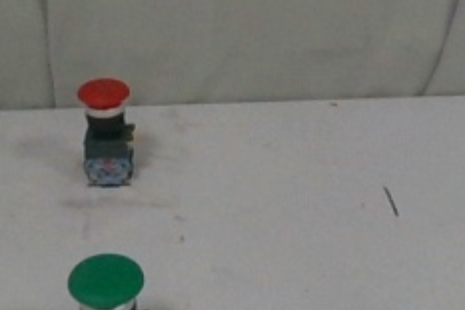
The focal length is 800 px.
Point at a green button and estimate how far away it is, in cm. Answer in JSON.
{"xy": [102, 283], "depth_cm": 40.0}
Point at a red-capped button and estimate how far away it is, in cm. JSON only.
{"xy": [108, 93], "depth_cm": 58.3}
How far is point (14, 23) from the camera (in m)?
0.655
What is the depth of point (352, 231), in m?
0.559
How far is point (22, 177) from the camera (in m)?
0.621
